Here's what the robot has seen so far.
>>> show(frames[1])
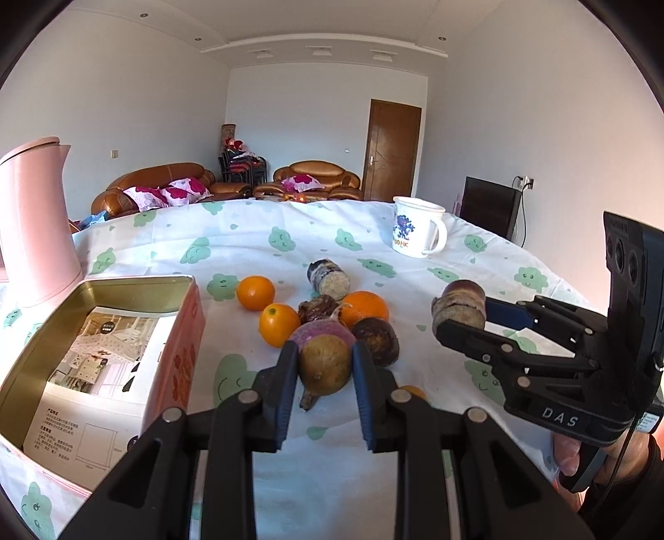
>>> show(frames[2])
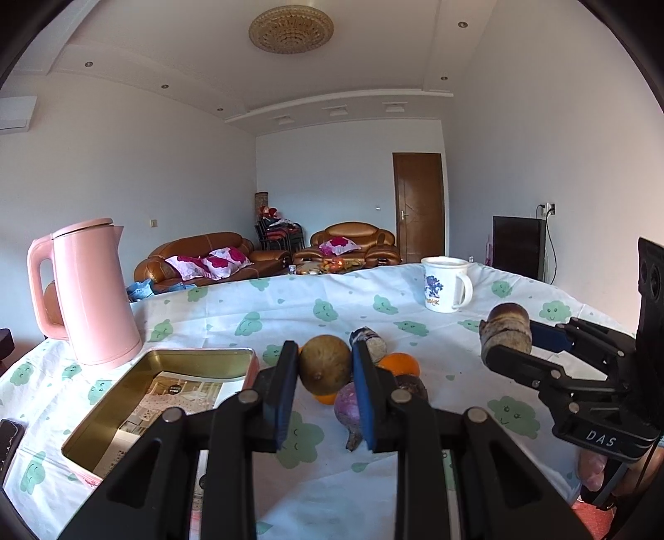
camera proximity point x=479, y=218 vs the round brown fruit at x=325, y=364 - the round brown fruit at x=325, y=364
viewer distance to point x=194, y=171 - 2.933 m
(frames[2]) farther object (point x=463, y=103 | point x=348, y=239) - point x=348, y=239
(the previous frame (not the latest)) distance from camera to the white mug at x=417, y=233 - 0.411 m
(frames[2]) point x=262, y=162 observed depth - 4.411 m
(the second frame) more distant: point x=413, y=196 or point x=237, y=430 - point x=413, y=196
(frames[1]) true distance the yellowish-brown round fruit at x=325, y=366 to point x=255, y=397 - 0.038 m
